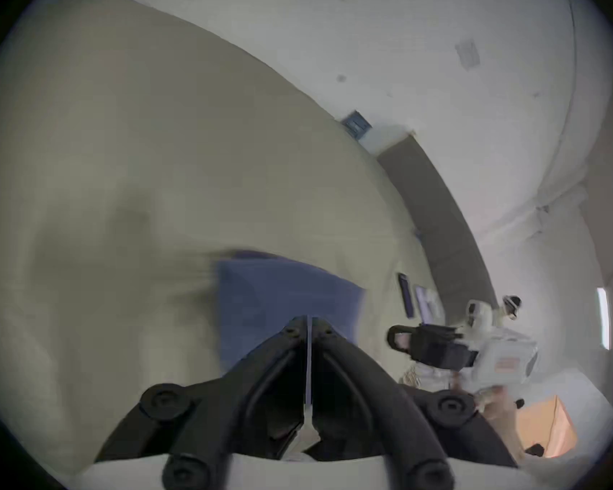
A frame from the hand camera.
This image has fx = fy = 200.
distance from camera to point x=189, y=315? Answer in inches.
That's 6.4 inches.
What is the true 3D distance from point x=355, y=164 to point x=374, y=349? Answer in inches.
roughly 26.6 inches
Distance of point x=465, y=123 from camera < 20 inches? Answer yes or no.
no
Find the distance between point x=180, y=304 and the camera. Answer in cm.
I'd estimate 16.2 centimeters.
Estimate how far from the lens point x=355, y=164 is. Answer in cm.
Looks like 77.0 centimeters.
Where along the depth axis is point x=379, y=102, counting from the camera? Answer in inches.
37.4 inches from the camera.
